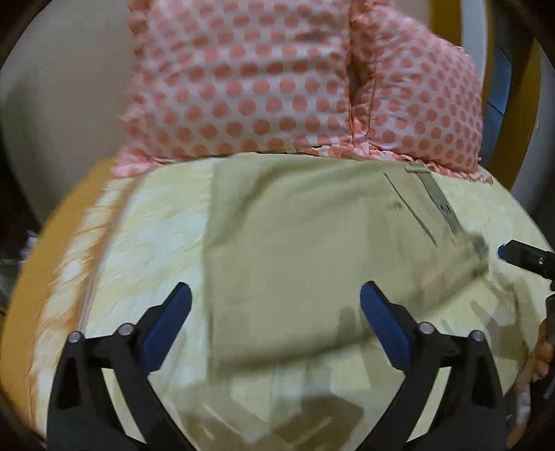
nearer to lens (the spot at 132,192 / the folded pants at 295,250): the folded pants at 295,250
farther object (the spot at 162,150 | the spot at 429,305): the spot at 162,150
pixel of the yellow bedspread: 156,222
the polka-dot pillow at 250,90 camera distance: 0.30 m
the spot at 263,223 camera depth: 0.20 m
